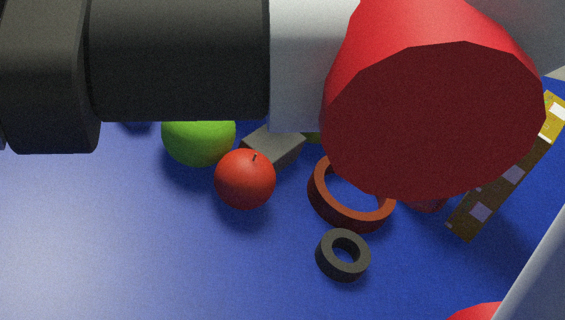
Prompt: Point (254, 122) or point (261, 161): which one is nearer the camera? Reply in plain English.
Response: Point (261, 161), it seems.

Prompt: How far away from the viewer does the box located at (502, 187) sit? (Unit: m) Reply in plain English.
Response: Close to 0.79 metres.

Prompt: Depth to point (484, 173), please. (Unit: m) Reply in plain English.
Response: Point (484, 173) sits about 0.34 metres away.

Prompt: Point (239, 131) further away than point (462, 31)? (yes/no)
Response: Yes.

Prompt: Tell me the distance from the viewpoint to point (488, 77). (Unit: m) Reply in plain English.
Response: 0.29 metres or so.

Prompt: How far are point (254, 122) and the box located at (502, 187) from each other? (Unit: m) Reply in plain English.
Response: approx 0.29 metres

Prompt: Find the real distance, not the image one, between point (564, 257) and point (488, 77). (Unit: m) Reply in plain English.
Response: I get 0.20 metres.

Prompt: Does point (564, 257) sit beyond the 0.8 metres mark from the camera? (yes/no)
Response: No.

